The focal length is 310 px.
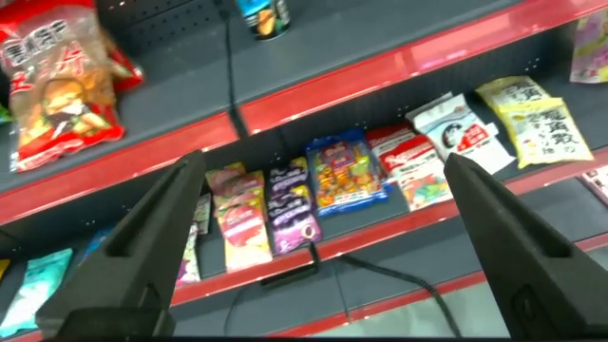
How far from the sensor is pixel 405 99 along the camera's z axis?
2.719 feet

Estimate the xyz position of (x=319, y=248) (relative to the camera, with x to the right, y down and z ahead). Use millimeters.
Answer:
(39, 160, 714)

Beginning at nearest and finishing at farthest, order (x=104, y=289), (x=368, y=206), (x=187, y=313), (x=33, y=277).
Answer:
1. (x=104, y=289)
2. (x=368, y=206)
3. (x=33, y=277)
4. (x=187, y=313)

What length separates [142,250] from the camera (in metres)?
0.078

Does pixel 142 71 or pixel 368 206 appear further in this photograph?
pixel 368 206

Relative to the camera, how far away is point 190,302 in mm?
1116

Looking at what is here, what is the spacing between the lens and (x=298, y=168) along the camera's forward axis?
2.743ft

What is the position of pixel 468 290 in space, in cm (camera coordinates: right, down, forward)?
(53.4, 36.0, 100.4)

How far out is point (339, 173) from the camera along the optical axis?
770 mm

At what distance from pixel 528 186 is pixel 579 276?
0.756 m

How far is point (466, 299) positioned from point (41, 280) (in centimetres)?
124.5

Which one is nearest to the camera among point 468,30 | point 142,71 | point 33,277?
point 468,30

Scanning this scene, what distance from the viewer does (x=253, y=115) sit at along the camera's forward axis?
0.407 m

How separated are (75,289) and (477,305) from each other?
114.5 cm

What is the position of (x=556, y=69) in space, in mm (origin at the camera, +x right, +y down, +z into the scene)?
(668, -286, 819)

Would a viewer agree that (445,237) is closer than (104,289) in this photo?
No

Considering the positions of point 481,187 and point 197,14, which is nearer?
point 481,187

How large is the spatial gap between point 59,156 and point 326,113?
560 millimetres

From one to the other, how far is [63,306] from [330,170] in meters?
0.727

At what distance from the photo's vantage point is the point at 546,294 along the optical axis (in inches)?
2.84

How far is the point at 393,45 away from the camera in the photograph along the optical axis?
0.386 m

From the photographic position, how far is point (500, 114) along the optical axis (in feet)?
2.536

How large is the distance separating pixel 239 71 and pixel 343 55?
0.156 m
